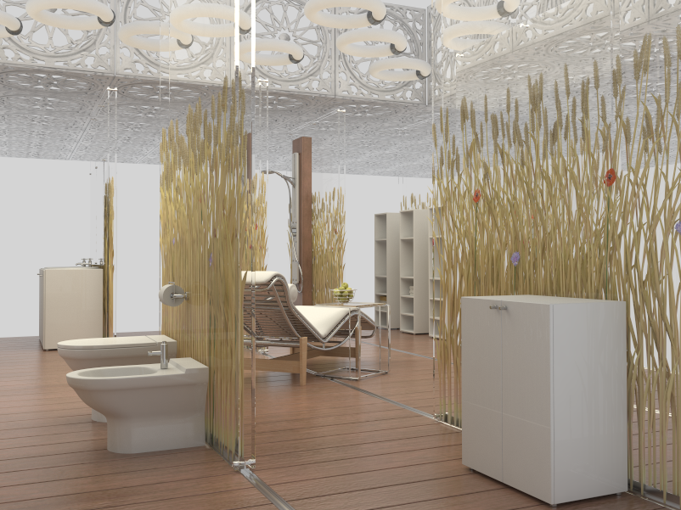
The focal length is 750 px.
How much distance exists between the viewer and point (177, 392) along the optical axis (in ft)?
11.7

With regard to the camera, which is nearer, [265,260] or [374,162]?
[265,260]

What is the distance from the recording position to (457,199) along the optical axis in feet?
12.8

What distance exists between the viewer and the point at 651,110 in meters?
2.68

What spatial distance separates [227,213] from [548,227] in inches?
54.9

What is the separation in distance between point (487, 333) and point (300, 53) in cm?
545

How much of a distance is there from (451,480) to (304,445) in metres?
0.86

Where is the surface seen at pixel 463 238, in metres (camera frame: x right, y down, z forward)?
(0.63, -0.08, 3.85)

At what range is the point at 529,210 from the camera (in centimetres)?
335

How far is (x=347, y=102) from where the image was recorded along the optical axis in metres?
9.11

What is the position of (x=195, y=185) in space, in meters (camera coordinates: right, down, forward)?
(-0.74, -0.36, 3.88)

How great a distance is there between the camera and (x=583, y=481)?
2.71 meters

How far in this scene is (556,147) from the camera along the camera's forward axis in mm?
3171

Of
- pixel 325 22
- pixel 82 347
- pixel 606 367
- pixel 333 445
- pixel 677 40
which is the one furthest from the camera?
pixel 325 22

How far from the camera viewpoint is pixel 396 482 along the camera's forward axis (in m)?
3.00

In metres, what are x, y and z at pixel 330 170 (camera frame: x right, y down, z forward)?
(-0.11, -0.99, 8.78)

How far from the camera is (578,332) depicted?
270 centimetres

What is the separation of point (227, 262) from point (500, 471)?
1.42 m

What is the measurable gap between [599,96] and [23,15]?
645 cm

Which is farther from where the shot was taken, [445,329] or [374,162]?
[374,162]

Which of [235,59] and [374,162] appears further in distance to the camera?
[374,162]

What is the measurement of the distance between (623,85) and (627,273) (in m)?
0.72

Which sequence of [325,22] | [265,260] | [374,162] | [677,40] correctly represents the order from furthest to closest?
[374,162] → [265,260] → [325,22] → [677,40]
